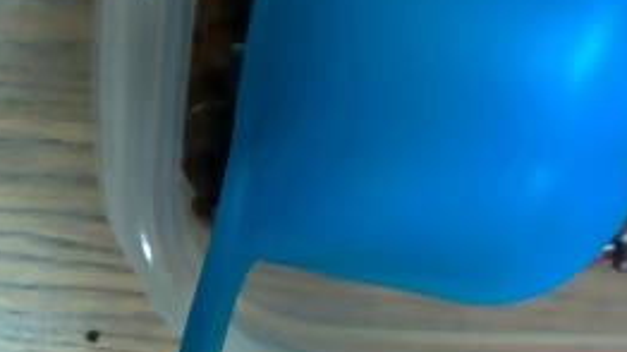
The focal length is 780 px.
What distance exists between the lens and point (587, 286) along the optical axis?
226mm

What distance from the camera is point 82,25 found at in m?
0.16

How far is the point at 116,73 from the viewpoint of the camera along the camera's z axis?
16.7cm

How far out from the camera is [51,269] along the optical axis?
7.27 inches

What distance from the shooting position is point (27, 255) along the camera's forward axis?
0.18 m

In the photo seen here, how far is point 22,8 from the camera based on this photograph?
0.522ft

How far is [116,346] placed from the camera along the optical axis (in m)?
0.20

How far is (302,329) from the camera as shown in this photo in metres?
0.21
